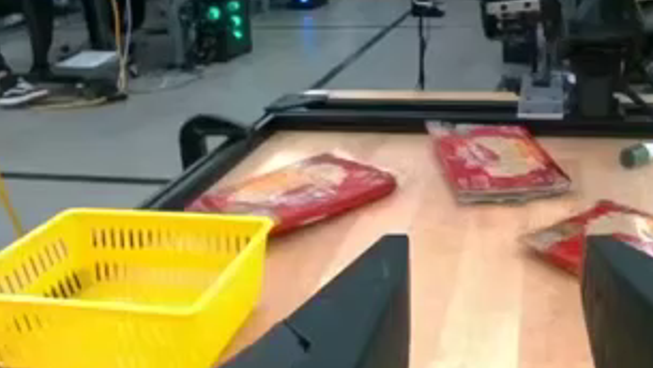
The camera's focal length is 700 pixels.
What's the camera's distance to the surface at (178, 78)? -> 14.7 feet
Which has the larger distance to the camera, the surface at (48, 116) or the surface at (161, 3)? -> the surface at (161, 3)
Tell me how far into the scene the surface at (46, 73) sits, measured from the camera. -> 14.0 feet
